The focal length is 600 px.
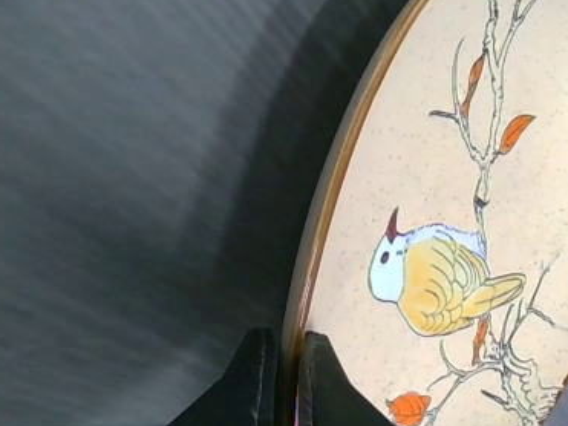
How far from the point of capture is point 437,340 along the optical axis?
0.663 feet

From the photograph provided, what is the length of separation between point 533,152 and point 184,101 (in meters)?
0.129

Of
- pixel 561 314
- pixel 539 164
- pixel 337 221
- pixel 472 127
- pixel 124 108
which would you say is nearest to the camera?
pixel 124 108

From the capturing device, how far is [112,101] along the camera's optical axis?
122mm

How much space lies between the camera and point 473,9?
0.163 metres

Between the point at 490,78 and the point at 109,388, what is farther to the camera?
the point at 490,78

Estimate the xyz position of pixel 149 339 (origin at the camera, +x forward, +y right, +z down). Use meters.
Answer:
(0.142, -0.032, 0.030)

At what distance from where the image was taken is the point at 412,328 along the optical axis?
0.629 ft

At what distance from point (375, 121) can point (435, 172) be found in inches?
1.23

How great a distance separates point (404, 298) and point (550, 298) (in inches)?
3.46

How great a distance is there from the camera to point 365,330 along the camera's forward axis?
0.578 ft

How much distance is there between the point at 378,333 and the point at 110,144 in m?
0.099

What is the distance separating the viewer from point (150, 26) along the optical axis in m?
0.123

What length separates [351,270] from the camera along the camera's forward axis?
0.167 metres

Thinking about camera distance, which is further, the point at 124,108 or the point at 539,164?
the point at 539,164

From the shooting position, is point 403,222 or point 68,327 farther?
point 403,222

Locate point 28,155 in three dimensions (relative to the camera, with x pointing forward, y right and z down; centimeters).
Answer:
(11.4, -4.7, -1.0)

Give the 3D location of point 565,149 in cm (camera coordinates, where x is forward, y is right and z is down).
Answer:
(21.4, 10.1, -2.3)

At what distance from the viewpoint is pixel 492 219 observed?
20.2cm

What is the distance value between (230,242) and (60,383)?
5.1cm

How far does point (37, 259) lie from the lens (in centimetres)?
12.0

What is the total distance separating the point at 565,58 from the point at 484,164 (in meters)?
0.043

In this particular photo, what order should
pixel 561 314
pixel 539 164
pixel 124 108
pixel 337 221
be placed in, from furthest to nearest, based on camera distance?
pixel 561 314
pixel 539 164
pixel 337 221
pixel 124 108
